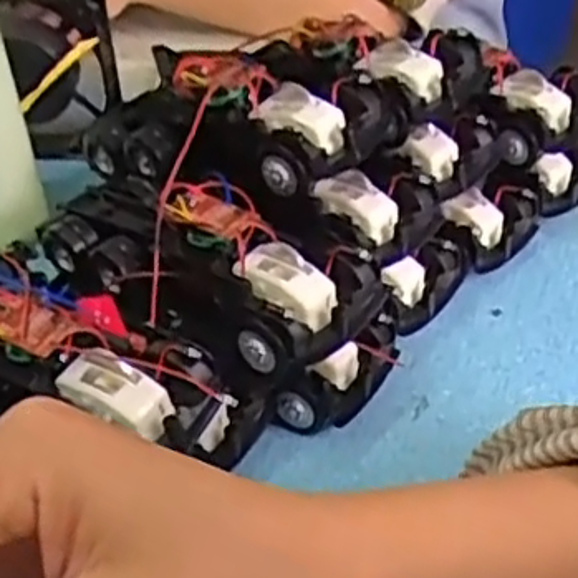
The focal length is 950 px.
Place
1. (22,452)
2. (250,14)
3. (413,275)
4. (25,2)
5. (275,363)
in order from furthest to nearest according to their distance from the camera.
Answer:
(250,14)
(25,2)
(413,275)
(275,363)
(22,452)

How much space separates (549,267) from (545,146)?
7.5 centimetres

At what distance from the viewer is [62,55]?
71.6cm

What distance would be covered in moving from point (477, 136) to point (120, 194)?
215mm

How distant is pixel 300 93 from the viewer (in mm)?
515

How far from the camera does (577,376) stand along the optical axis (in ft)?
1.715

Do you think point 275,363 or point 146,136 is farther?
point 146,136

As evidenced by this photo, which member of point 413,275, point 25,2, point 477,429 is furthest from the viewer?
point 25,2

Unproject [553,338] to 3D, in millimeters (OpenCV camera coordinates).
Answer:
(153, 29, 547)

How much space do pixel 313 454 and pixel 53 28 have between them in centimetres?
40.4

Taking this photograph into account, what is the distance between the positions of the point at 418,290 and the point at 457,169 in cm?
7.6

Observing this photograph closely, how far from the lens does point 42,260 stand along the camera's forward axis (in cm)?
55.2

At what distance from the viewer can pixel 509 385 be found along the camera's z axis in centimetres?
51.7

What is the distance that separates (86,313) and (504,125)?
0.288m

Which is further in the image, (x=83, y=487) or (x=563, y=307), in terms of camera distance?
(x=563, y=307)

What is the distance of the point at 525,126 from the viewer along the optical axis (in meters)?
0.597

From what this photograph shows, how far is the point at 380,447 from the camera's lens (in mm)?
484

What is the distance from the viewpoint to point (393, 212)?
52.0cm

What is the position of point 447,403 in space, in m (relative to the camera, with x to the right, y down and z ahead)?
(0.086, 0.061, 0.509)

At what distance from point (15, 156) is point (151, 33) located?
36.8cm

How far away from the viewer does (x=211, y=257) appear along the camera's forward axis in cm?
47.6

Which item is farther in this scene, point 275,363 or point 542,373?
point 542,373

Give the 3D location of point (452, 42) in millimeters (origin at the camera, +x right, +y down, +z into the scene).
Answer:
(94, -140, 554)
